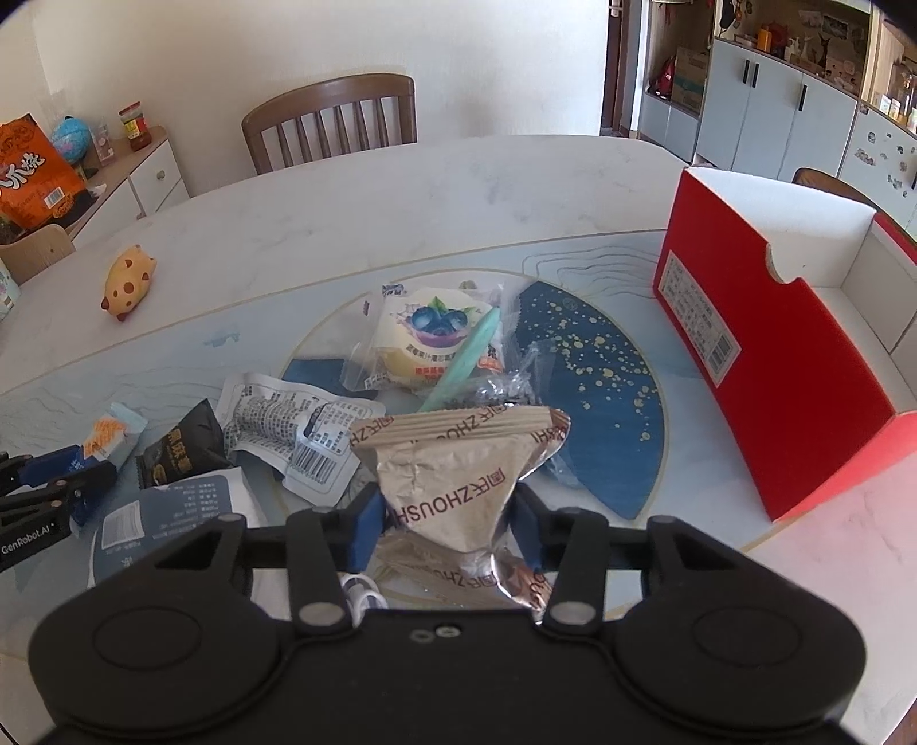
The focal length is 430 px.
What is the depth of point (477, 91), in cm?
99.5
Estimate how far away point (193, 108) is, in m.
0.811
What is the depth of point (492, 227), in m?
0.371
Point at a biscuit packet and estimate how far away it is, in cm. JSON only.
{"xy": [447, 471], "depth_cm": 13.8}
